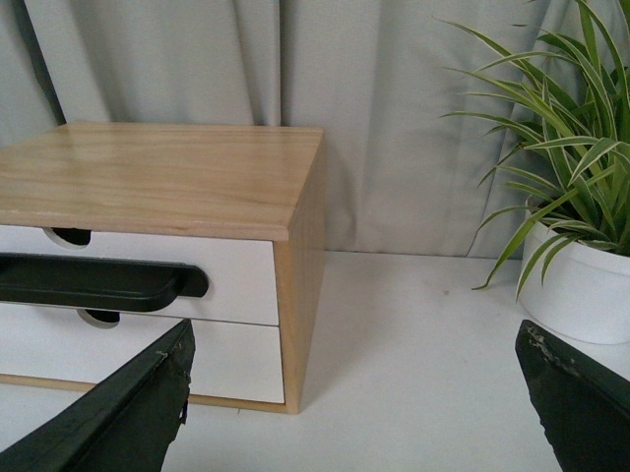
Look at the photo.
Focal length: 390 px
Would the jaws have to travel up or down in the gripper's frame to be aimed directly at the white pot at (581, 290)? down
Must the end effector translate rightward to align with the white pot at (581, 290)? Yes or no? yes
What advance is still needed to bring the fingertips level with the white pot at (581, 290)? 10.8 inches
